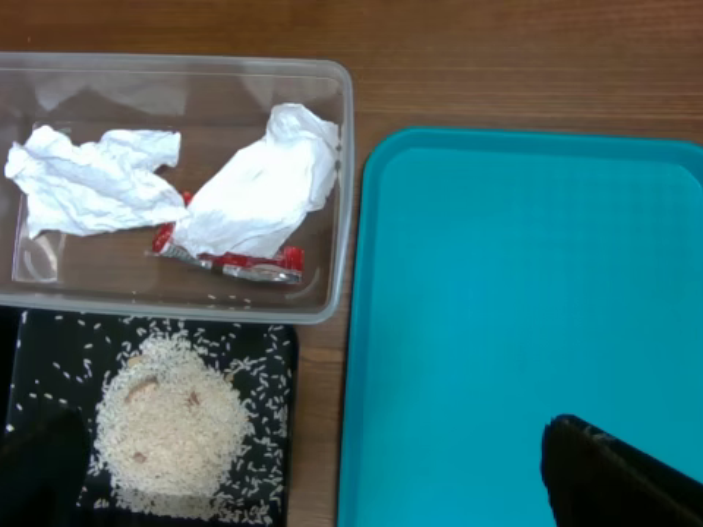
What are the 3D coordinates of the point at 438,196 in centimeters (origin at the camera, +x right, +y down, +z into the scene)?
(7.5, -5.8, 42.0)

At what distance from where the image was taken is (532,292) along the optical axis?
0.410 m

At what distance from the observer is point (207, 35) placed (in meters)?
0.445

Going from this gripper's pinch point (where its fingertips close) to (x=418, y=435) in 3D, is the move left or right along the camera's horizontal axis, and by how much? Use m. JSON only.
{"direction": "right", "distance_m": 0.062}

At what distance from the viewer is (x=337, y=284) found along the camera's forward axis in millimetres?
322

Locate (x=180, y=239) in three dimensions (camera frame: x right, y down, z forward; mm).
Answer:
(-143, -20, 390)

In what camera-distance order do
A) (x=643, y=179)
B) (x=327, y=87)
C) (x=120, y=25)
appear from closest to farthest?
(x=327, y=87) < (x=643, y=179) < (x=120, y=25)

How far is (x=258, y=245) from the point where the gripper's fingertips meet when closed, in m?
0.300

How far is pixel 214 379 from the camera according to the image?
400mm

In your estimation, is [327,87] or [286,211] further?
[286,211]

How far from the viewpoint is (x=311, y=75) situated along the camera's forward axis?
340 millimetres

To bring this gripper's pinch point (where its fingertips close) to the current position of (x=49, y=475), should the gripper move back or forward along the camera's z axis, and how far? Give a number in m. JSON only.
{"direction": "back", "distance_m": 0.017}

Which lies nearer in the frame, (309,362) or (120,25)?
(309,362)

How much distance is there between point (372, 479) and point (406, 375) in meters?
0.089

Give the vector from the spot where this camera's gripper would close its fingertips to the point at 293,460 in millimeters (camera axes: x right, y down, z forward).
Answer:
(-41, 131, 300)

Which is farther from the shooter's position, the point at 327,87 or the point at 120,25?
the point at 120,25

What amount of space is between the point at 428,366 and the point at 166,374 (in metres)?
0.224

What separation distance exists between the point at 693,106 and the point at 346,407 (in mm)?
399

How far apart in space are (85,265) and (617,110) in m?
0.495

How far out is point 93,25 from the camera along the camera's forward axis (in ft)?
1.467

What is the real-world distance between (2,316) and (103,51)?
26.6 cm

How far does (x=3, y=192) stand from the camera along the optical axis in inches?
15.83

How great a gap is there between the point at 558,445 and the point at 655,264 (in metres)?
0.384

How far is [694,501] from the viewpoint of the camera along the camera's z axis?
0.211ft

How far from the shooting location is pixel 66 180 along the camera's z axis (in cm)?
39.5

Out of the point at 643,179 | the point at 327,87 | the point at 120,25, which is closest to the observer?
the point at 327,87

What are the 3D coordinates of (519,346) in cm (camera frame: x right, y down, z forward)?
(13.8, 6.9, 40.5)
